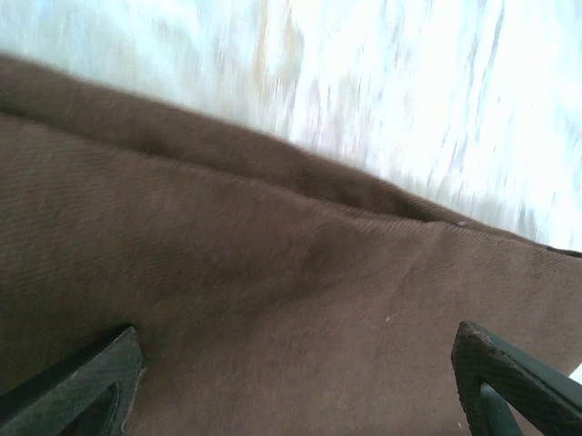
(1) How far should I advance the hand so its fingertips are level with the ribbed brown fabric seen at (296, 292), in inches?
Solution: approximately 1.1 inches
